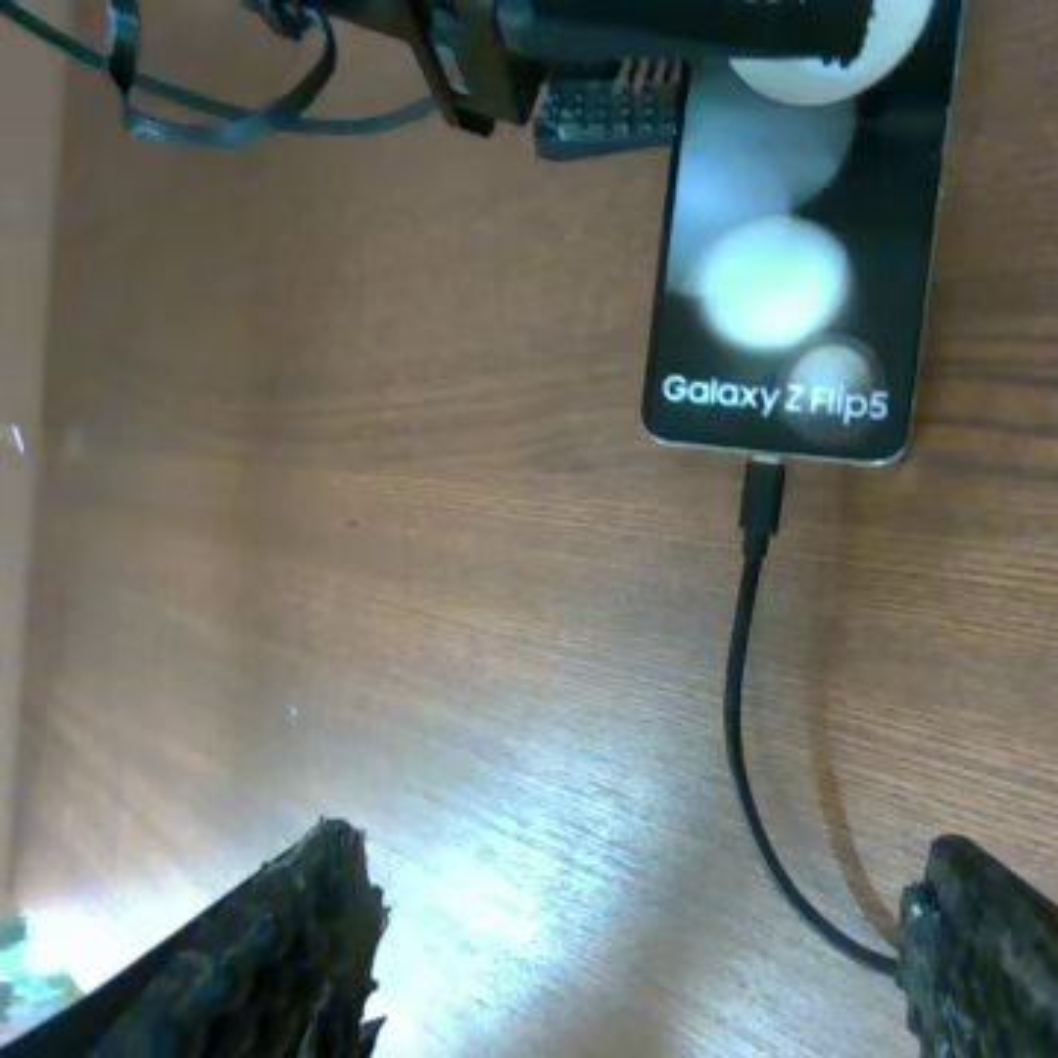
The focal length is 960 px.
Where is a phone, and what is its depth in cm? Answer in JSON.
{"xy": [806, 180], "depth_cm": 24.6}
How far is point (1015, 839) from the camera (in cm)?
21.9
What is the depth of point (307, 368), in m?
0.467
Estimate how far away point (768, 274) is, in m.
0.243
